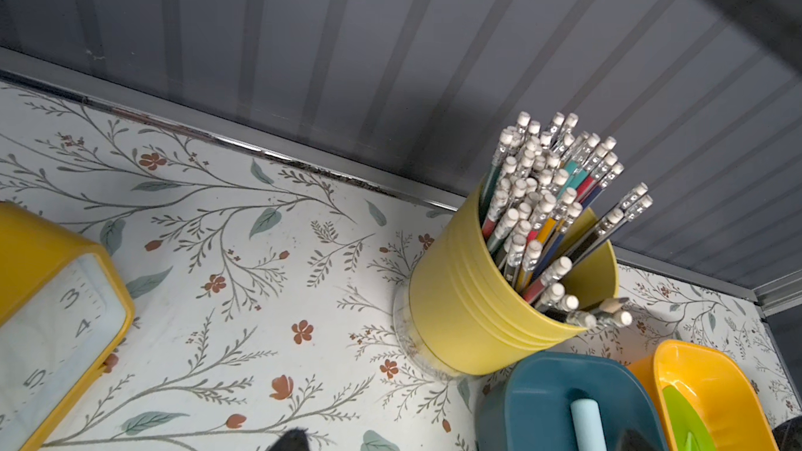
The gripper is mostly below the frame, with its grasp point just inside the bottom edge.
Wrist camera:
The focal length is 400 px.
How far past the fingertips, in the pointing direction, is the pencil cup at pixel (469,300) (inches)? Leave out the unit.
5.3
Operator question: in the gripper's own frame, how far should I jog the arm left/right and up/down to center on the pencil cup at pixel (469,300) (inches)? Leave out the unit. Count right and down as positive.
0.3, 2.4
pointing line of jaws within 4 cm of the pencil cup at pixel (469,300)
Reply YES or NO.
NO
